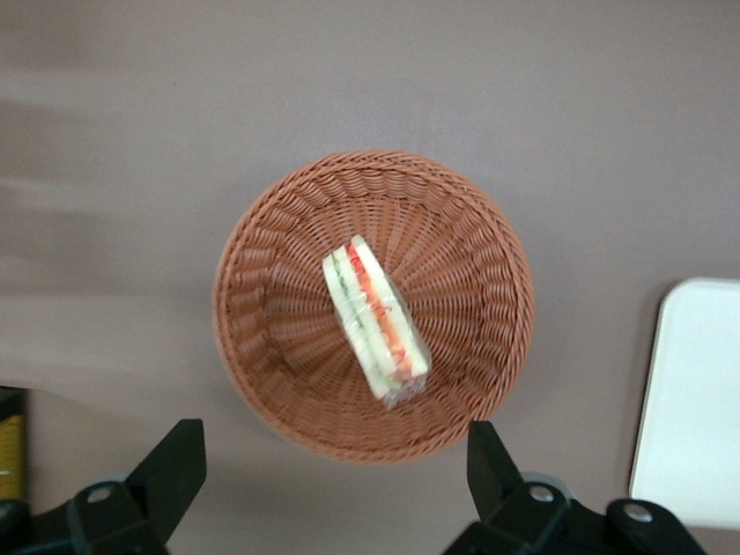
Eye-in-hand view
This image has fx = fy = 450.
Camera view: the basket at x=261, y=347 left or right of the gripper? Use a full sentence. Relative to my fingers, the basket at x=261, y=347 is on my left.
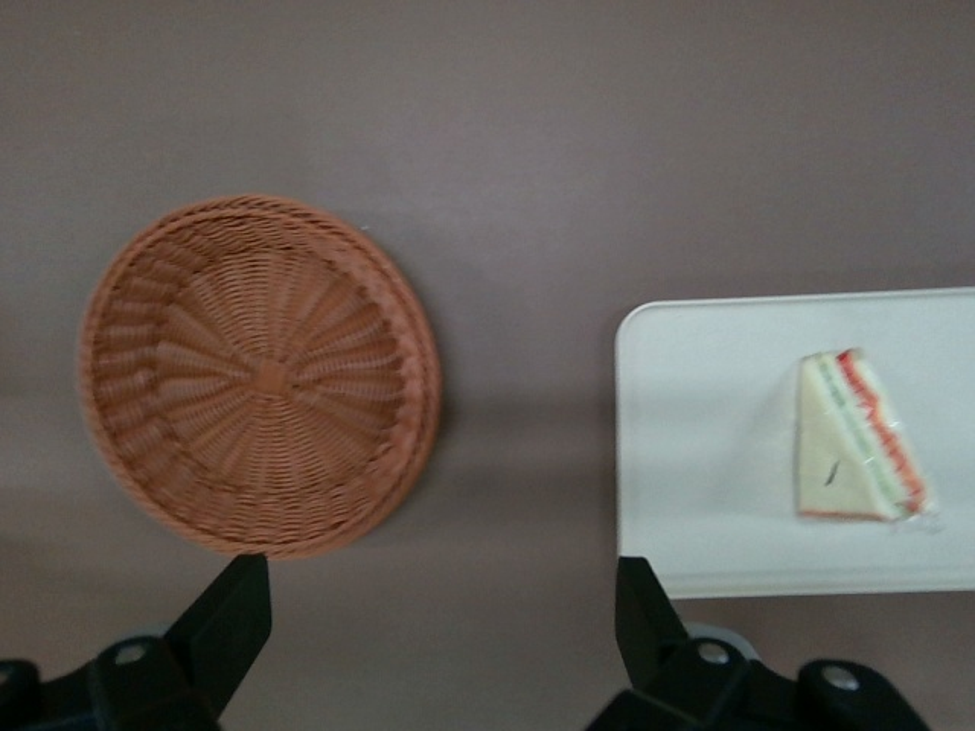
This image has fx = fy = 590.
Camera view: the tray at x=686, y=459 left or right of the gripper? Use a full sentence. Relative to my fingers, the tray at x=686, y=459 is on my right.
